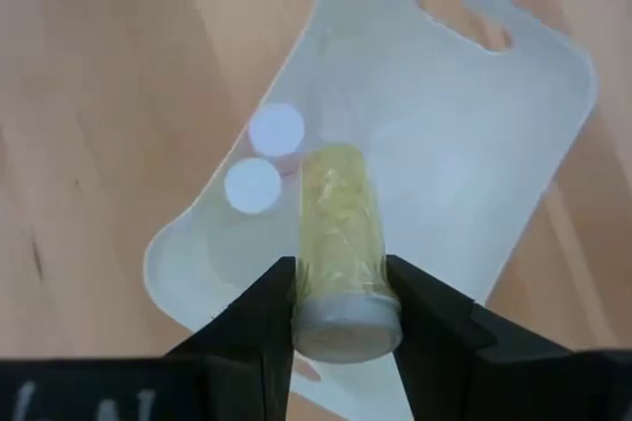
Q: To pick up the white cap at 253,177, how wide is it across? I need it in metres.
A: ~0.025 m
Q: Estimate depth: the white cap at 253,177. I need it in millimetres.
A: ~177 mm
